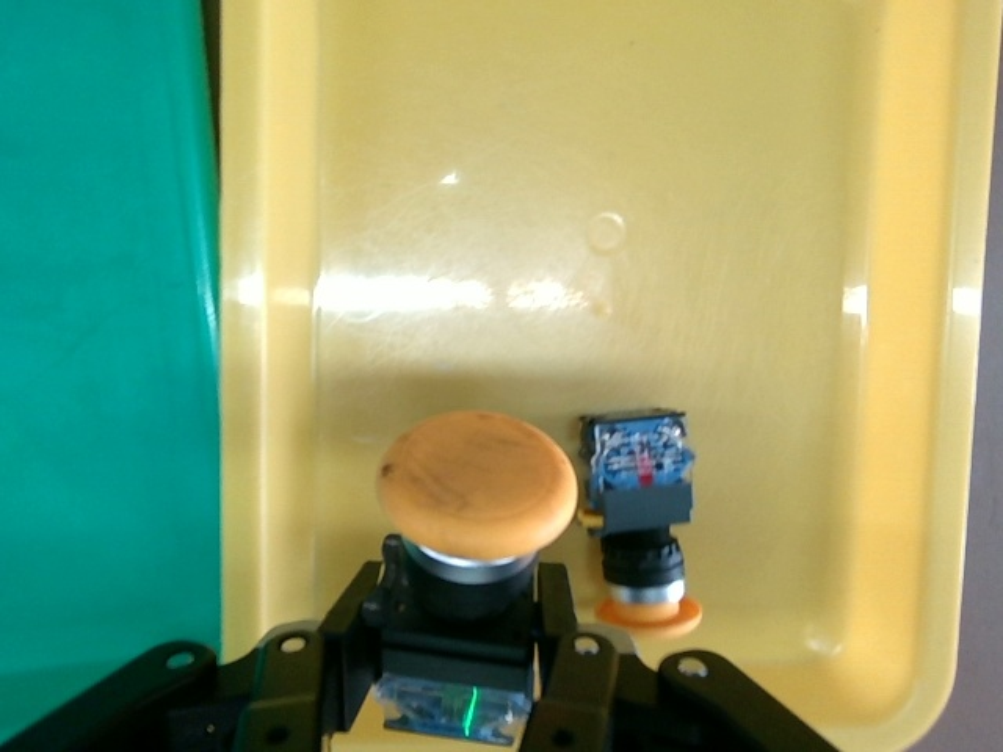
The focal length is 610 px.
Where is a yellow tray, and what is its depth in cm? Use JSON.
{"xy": [544, 212], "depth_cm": 23.1}
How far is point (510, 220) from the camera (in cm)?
23.0
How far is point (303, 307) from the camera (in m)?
0.22
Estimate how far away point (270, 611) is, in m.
0.21
